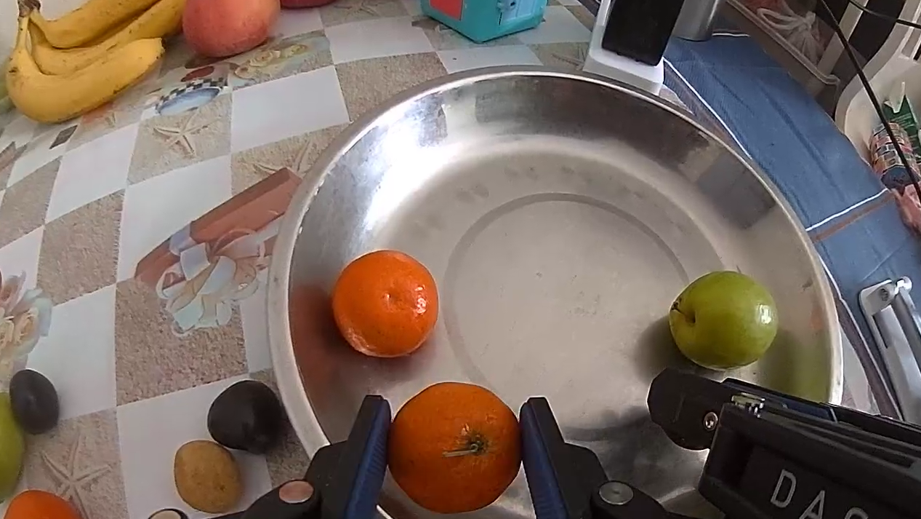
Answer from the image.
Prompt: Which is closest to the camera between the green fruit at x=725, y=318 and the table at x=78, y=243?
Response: Should be the green fruit.

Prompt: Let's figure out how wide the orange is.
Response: About 36 mm across.

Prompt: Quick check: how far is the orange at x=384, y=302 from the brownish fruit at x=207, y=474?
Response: About 82 mm, straight-line.

